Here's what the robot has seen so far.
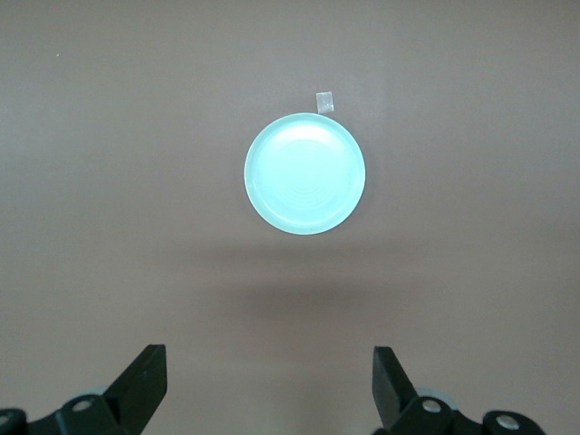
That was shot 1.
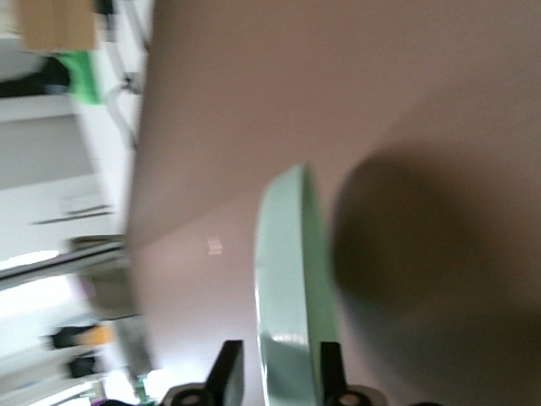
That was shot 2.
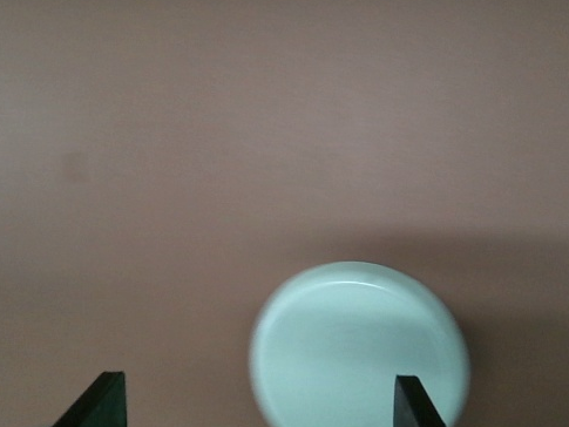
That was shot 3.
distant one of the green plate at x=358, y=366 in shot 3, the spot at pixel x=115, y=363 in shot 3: the spot at pixel x=115, y=363 in shot 3
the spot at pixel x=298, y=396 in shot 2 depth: 159 mm
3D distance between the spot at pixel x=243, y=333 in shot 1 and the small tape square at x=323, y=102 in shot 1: 400 mm
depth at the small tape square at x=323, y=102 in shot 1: 530 mm
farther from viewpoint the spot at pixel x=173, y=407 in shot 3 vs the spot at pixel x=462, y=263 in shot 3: the spot at pixel x=173, y=407 in shot 3
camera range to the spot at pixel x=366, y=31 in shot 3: 359 mm
